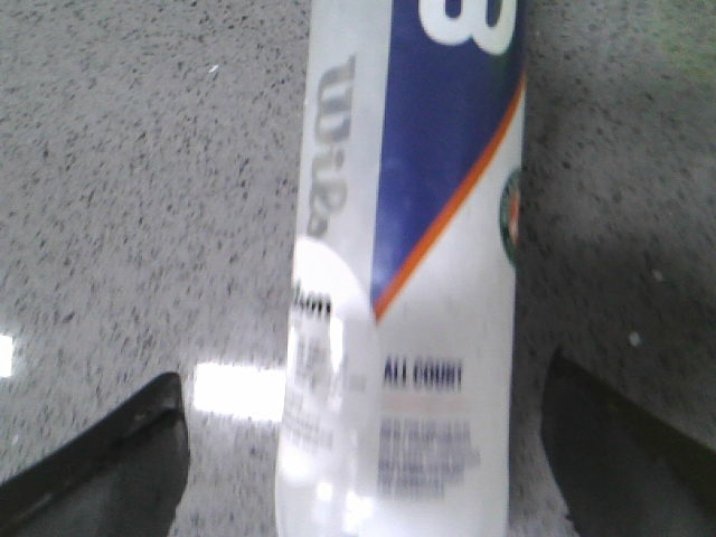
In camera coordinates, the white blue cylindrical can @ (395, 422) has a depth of 0.11 m.
